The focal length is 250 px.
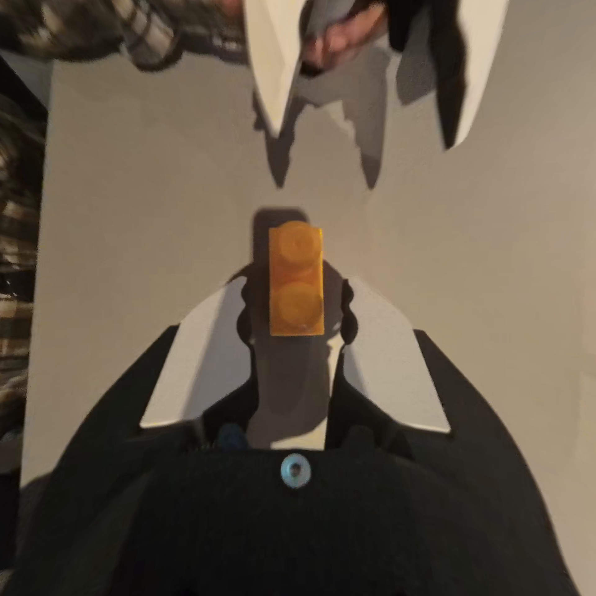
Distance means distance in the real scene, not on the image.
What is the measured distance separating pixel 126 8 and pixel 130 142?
86 mm

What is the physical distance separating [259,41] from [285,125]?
0.504ft

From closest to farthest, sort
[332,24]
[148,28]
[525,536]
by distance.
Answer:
[525,536]
[332,24]
[148,28]

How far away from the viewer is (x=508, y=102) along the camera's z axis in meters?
0.227

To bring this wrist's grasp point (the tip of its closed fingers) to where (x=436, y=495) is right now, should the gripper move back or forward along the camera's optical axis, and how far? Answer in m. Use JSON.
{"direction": "back", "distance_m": 0.097}

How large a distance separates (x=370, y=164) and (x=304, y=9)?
0.155 metres

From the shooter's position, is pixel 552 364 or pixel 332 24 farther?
pixel 552 364

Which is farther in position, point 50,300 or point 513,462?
point 50,300

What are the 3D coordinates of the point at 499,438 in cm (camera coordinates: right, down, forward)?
(4.8, 3.3, 5.9)

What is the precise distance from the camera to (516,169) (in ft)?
0.741

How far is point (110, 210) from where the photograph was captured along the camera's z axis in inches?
8.74

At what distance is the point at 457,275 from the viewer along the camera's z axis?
22.4 centimetres

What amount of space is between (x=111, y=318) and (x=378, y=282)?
0.238 m

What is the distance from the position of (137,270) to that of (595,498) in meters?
0.452

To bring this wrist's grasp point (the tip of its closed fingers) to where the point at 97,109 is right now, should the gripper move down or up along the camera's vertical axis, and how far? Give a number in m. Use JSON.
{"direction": "up", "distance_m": 0.159}

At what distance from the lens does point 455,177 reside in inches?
8.89

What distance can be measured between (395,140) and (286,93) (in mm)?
178

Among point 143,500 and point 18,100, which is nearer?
point 143,500

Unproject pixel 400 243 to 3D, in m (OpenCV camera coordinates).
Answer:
(0.092, -0.049, 0.224)

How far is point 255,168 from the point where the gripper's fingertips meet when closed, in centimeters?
13.9

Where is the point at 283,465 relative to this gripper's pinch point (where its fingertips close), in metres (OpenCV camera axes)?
(-0.003, 0.043, -0.093)

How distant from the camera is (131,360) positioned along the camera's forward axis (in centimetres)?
21.9

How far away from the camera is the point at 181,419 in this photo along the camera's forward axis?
6.2 cm

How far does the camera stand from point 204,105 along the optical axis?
0.225 metres

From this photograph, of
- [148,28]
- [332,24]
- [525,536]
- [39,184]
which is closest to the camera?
[525,536]

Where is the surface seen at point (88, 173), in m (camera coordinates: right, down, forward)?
(-0.187, -0.111, 0.222)

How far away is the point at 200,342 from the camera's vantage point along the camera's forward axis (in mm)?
84
